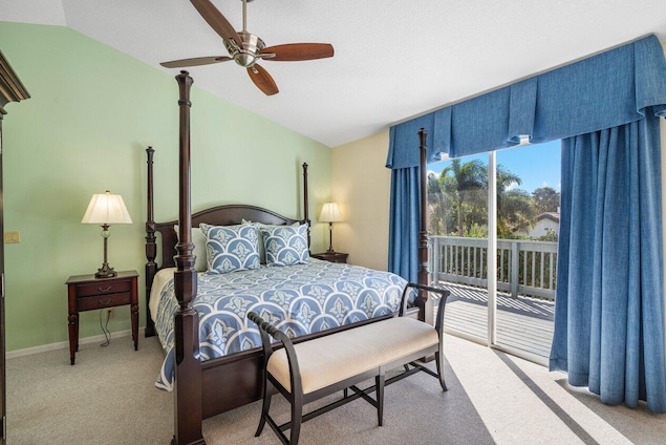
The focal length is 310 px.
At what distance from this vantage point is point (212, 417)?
6.42ft

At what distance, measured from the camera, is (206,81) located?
359 cm

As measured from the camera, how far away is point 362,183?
4.46m

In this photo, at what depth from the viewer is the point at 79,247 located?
3.17 m

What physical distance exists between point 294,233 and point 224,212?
0.98 m

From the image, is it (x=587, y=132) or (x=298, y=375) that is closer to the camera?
(x=298, y=375)

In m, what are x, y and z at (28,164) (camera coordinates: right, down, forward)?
(-2.91, -0.56, 2.94)

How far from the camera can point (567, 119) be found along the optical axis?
240 centimetres

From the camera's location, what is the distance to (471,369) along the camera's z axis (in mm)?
2625

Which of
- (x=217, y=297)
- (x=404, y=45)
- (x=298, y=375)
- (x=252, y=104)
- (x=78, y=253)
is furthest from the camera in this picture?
(x=252, y=104)

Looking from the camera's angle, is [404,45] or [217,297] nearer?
[217,297]

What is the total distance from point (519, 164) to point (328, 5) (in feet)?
7.36

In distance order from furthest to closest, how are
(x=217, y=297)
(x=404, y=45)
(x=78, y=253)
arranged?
(x=78, y=253) > (x=404, y=45) > (x=217, y=297)

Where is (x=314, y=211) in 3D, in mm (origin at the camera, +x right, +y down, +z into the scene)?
(-296, -175, 4840)

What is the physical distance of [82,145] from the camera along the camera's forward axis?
3.17 m

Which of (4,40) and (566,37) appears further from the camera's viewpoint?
(4,40)

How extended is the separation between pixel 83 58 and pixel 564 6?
13.8 feet

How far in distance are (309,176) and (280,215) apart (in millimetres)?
819

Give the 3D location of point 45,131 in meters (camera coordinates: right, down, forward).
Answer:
(-2.81, -0.89, 3.00)

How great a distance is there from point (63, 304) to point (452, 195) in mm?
4289

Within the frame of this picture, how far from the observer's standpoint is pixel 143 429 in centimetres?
188

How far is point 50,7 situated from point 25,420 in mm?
3369

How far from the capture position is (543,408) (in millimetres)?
2084
